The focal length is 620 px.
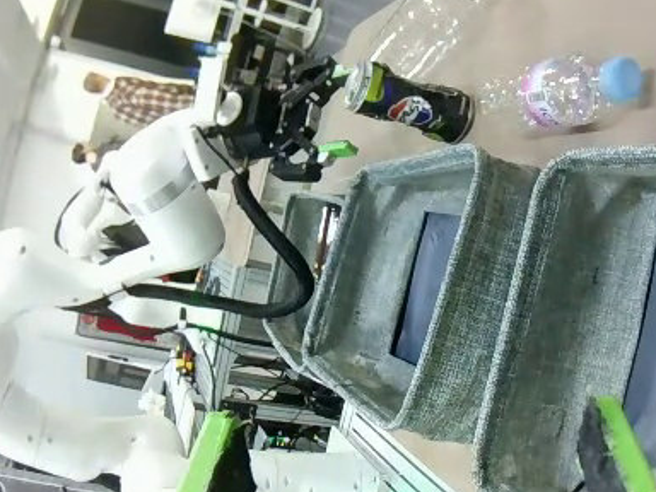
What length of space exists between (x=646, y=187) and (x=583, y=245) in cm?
5.6

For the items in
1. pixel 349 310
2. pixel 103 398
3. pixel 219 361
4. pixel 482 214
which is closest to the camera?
pixel 482 214

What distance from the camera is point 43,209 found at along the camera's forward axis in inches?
210.57

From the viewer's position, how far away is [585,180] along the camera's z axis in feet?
1.168

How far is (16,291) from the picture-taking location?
67.9 centimetres

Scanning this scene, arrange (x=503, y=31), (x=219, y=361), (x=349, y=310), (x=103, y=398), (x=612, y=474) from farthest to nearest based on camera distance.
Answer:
(x=103, y=398) → (x=219, y=361) → (x=349, y=310) → (x=503, y=31) → (x=612, y=474)

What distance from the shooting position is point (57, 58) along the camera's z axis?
539.0 centimetres

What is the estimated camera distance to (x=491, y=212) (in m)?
0.419

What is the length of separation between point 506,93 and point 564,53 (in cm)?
8.8

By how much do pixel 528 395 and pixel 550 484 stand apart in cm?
6.7

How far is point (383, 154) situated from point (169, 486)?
1.875 feet

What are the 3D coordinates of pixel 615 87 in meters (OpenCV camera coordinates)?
(0.196, -0.111, 0.386)

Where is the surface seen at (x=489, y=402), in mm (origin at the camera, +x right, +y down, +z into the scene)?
(98, 97, 364)

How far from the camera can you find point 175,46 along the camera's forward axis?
5693 millimetres

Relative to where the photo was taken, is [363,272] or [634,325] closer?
[634,325]

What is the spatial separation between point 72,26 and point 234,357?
449.7 centimetres

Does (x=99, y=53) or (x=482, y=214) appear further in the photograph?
(x=99, y=53)

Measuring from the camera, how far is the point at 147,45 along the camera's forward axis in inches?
221.08

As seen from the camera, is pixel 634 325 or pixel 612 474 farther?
pixel 634 325

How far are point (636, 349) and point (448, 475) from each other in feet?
0.820

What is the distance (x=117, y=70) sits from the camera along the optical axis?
18.211 feet

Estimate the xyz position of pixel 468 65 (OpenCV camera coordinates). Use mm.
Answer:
(157, -205, 669)

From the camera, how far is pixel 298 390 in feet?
8.625
